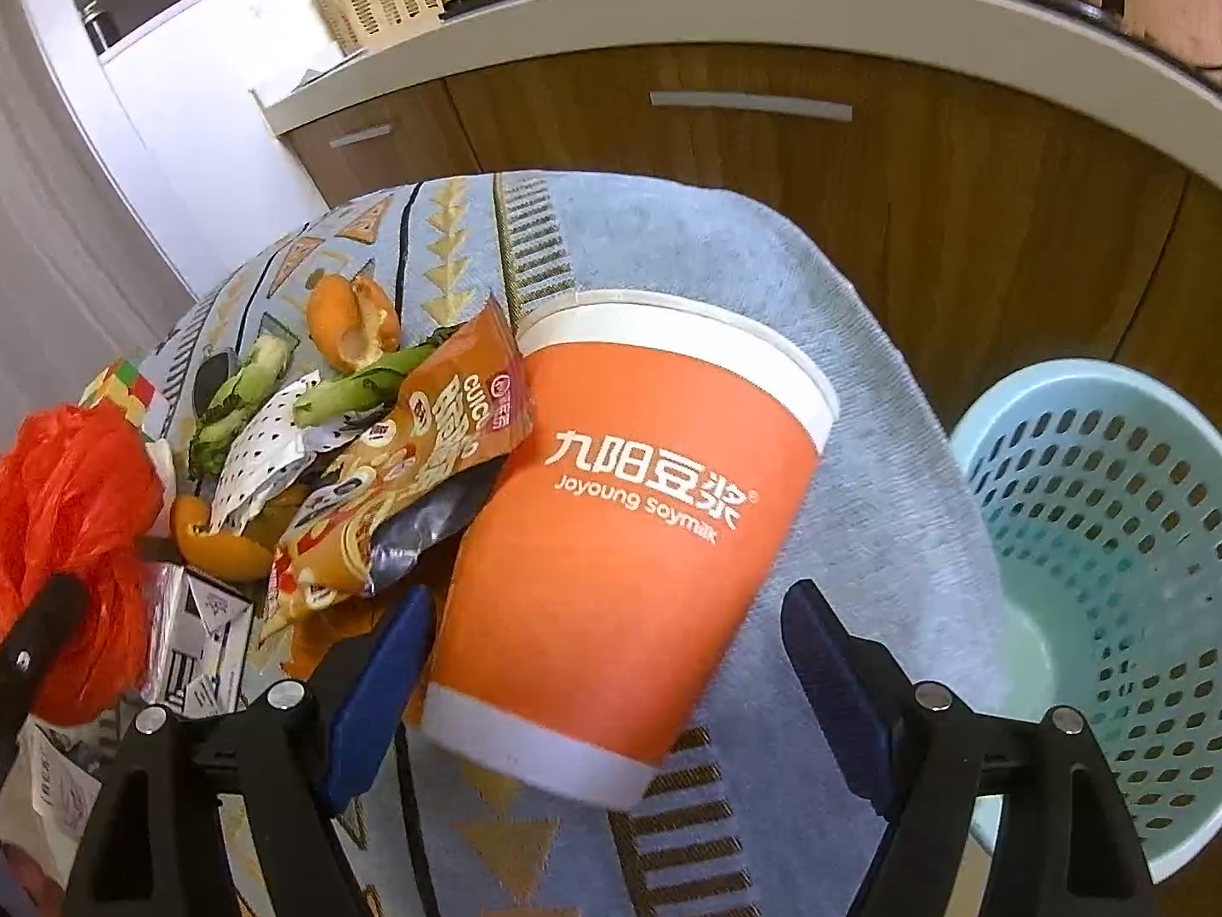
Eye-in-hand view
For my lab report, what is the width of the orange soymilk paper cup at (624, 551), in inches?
2.5 inches
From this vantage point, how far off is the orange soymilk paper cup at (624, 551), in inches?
That's 3.9 inches.
